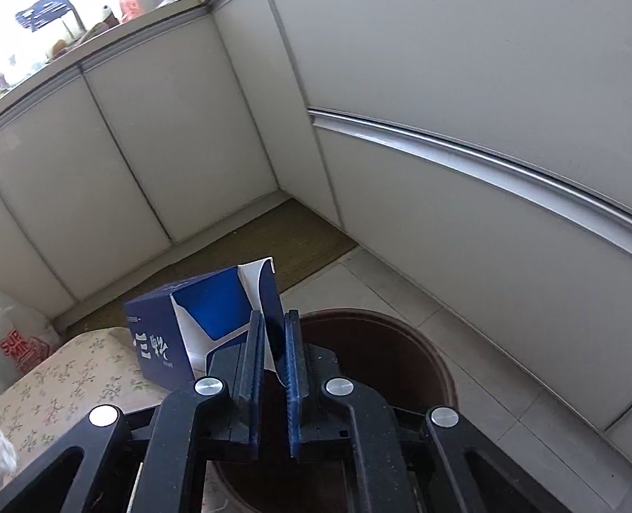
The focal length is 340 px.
I want the one farther from the camera, the blue carton @ (x=189, y=325) or the bin @ (x=414, y=358). Reply in plain English.
The bin, I'd say.

How far away does pixel (x=16, y=257) sit from the point where this was shot? In inches, please. Reply in plain English.
Roughly 29.6 inches from the viewpoint.

By how much does the camera's distance to pixel (x=75, y=320) exceed its distance to pixel (x=1, y=251)? In inches, please. Reply in plain English.
Roughly 10.1 inches.

I'm trying to figure out if pixel (x=312, y=317) or pixel (x=217, y=427) is closer to the camera. Which? Reply in plain English.
That would be pixel (x=217, y=427).

I want to know how far pixel (x=43, y=380) is from the camera. In inches, please. Reply in plain English.
About 17.7 inches from the camera.

Looking at this photo, what's the depth of pixel (x=329, y=66)? In inches, please. Reply in plain English.
Roughly 19.6 inches from the viewpoint.

Quick check: how far is the bin @ (x=414, y=358) from the blue carton @ (x=189, y=325)? In inches, please. Reply in plain English.
That's roughly 11.4 inches.

